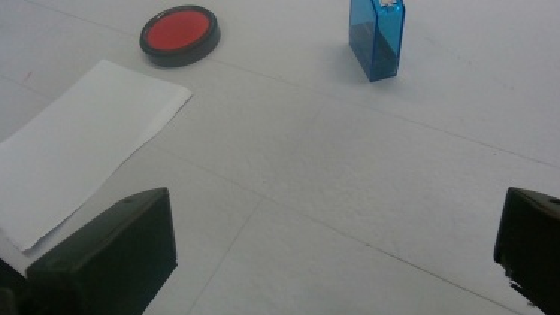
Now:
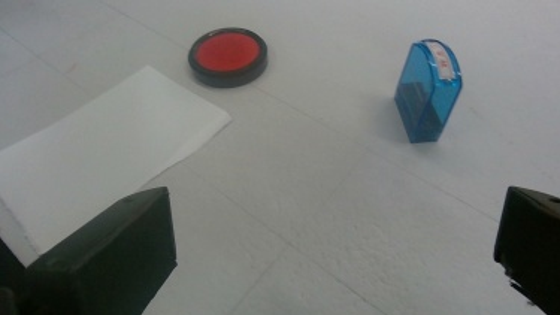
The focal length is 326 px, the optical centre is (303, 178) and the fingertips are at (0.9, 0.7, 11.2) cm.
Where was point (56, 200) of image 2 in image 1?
[31, 201]
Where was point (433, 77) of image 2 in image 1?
[375, 6]
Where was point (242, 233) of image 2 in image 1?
[217, 195]
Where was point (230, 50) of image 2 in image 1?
[180, 28]
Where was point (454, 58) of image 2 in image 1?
out of view
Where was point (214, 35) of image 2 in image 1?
[162, 17]
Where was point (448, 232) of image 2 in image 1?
[418, 157]
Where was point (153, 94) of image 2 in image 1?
[111, 85]
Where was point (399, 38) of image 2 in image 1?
out of view
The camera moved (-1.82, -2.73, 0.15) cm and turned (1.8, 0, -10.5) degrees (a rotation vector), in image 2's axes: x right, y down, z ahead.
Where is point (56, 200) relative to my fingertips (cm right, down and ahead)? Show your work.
Same point in image 1: (31, 201)
Lens distortion: small
With the camera's turn undone = (31, 201) rotated by (-1.8, 0, 10.5) degrees = (30, 161)
Shift in y = 161 - 200 = -39 px
Pixels from centre = 161 - 178 = -17 px
Depth = (focal length × move down - pixels from centre × move ahead) / shift = (326 × (-2.73) - (-17) × 0.15) / (-39) = (-889.98 - (-2.55)) / (-39) = -887.43 / (-39) = 22.8 cm
Right of the camera ≈ -17.6 cm
Down from the camera ≈ 1.6 cm
From the fingertips = (right, down, depth) - fingertips = (-17.6, 1.6, 22.8) - (0.9, 0.7, 11.2) = (-18.5, 0.9, 11.6) cm
Would closing now pinch that exact spot? no
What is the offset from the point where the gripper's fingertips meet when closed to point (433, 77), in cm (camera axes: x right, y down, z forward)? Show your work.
Same point in image 1: (375, 6)
Lens distortion: small
With the camera's turn undone = (375, 6) rotated by (-1.8, 0, 10.5) degrees = (403, 34)
Shift in y = 34 - 77 = -43 px
Pixels from centre = 34 - 178 = -144 px
Depth = (focal length × move down - pixels from centre × move ahead) / shift = (326 × (-2.73) - (-144) × 0.15) / (-43) = (-889.98 - (-21.6)) / (-43) = -868.38 / (-43) = 20.2 cm
Right of the camera = (x - centre x) × depth / focal length = (433 - 303) × 20.2 / 326 = 8.1 cm
Down from the camera = (y - centre y) × depth / focal length = (77 - 178) × 20.2 / 326 = -6.3 cm
From the fingertips = (right, down, depth) - fingertips = (8.1, -6.3, 20.2) - (0.9, 0.7, 11.2) = (7.2, -7.0, 9.0) cm
Would closing now pinch that exact spot? no
